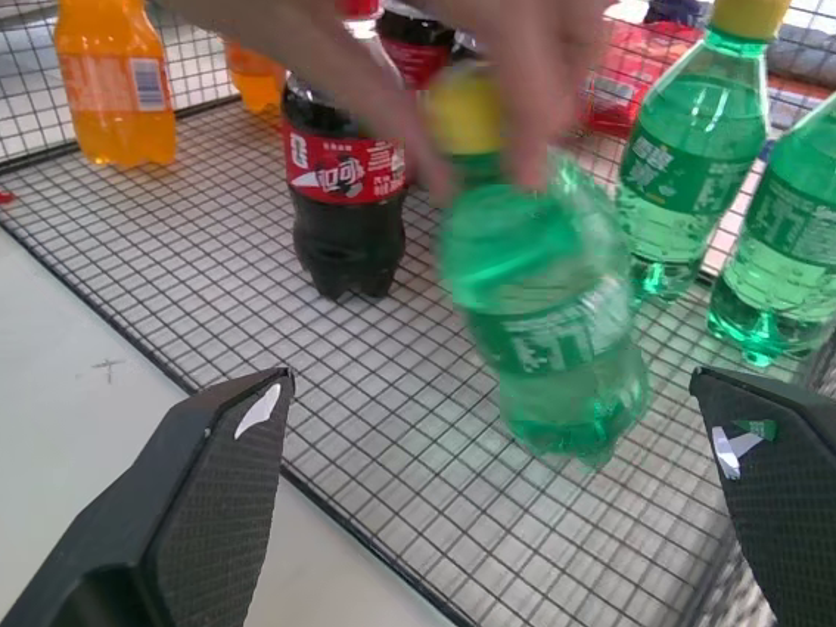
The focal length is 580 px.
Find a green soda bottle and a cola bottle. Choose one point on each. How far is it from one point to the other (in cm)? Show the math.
Green soda bottle: at (699, 132), depth ≈ 26.4 cm
Cola bottle: at (345, 176), depth ≈ 27.0 cm
Gap in the image plane ≈ 16.4 cm
Depth gap = 27.0 - 26.4 = 0.6 cm
Straight-line distance = sqrt(gap in the image plane^2 + depth gap^2) = sqrt(16.4^2 + 0.6^2) = 16.4 cm
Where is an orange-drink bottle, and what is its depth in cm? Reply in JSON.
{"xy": [257, 77], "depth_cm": 45.6}
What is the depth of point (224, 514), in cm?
7.2
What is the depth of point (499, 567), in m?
0.23
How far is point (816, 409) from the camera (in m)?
0.07
